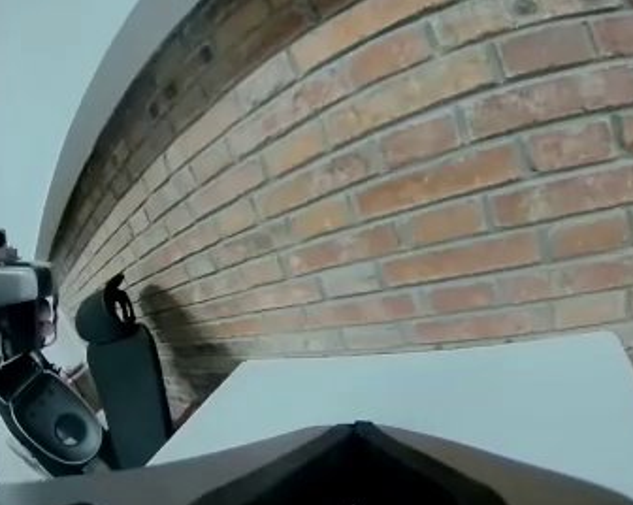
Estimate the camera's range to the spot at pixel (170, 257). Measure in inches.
Close to 28.9 inches.
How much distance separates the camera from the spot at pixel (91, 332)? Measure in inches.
Approximately 30.6 inches.
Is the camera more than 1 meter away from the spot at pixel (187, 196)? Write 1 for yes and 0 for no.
0
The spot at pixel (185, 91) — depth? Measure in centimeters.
Roughly 50.7 centimeters.
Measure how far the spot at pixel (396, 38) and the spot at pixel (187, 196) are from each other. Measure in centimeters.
Somewhere around 50.3 centimeters.
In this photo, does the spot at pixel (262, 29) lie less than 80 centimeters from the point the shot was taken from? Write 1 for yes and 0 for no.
1
